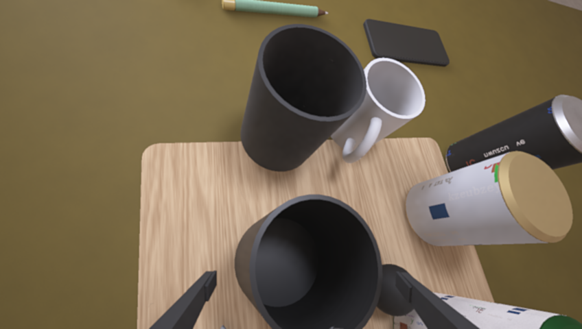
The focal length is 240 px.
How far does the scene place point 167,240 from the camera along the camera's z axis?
0.666ft

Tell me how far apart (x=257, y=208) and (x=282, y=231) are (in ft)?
0.105

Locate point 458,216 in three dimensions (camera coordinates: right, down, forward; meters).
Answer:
(0.150, 0.047, 0.219)

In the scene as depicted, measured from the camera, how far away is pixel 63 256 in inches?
7.11

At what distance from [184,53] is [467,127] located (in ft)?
1.296

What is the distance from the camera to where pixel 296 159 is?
222mm

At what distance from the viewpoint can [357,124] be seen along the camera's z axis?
0.796 ft

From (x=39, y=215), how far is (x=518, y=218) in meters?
0.357

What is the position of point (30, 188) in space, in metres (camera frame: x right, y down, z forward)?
(-0.200, 0.018, 0.188)

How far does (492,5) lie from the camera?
520mm

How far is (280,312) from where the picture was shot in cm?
18.7

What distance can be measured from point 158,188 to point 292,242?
128mm

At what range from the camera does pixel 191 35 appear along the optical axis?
27.5 centimetres

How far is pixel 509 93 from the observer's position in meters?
0.427

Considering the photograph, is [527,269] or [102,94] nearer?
[102,94]

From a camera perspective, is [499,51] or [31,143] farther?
[499,51]
